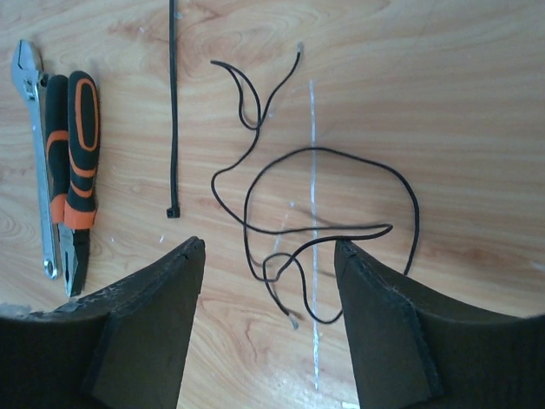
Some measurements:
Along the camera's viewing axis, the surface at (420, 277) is 155 millimetres out.
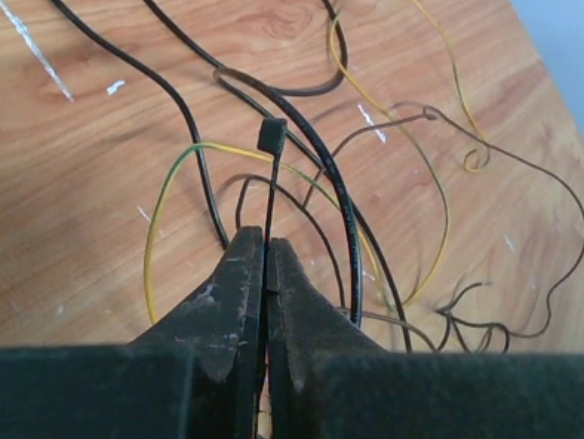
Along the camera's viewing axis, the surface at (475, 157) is 399 millimetres out.
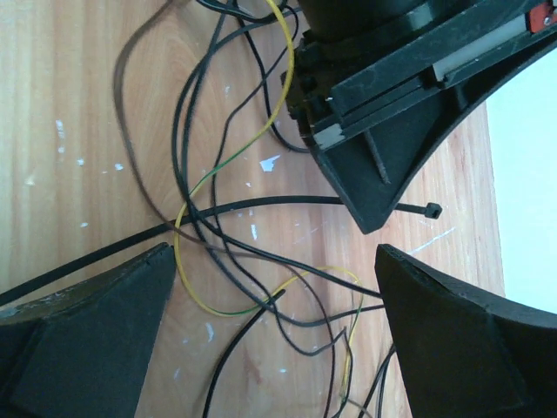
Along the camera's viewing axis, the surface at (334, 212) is 243 millimetres out.
